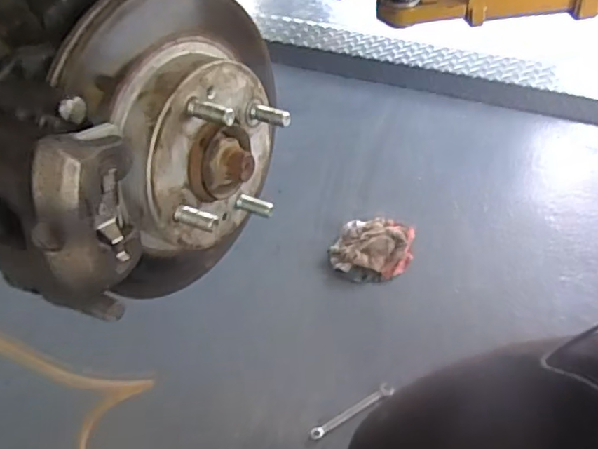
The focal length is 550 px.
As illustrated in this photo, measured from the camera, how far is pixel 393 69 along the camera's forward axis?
1.492 m

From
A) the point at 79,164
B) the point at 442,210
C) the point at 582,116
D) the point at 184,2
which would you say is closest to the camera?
the point at 79,164

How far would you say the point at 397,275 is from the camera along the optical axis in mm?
981

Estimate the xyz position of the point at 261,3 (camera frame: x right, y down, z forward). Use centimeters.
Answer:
(-12.4, -78.3, 204.0)

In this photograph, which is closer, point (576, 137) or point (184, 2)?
point (184, 2)

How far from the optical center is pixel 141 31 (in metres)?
0.358

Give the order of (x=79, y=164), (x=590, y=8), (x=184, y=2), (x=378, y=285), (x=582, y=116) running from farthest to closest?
(x=582, y=116) → (x=378, y=285) → (x=590, y=8) → (x=184, y=2) → (x=79, y=164)

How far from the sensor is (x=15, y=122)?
313 millimetres

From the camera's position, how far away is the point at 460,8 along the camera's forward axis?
811 mm

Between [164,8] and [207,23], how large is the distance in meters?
0.034

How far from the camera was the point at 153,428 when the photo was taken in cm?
81.2

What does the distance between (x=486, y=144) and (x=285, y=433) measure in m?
0.814

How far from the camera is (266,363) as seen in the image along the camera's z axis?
35.16 inches

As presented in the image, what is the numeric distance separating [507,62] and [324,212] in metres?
0.686

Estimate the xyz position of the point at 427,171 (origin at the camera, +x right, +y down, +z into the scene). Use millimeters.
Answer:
(288, -118, 1215)

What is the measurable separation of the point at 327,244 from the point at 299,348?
9.29 inches

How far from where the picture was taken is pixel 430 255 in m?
1.025

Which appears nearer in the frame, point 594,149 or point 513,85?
point 594,149

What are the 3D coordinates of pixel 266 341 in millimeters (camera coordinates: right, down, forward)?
(-50, 193, 921)

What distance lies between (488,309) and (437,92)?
0.695 meters

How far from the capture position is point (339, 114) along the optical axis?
4.543 feet

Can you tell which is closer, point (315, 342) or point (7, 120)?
point (7, 120)

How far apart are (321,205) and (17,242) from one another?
0.864m
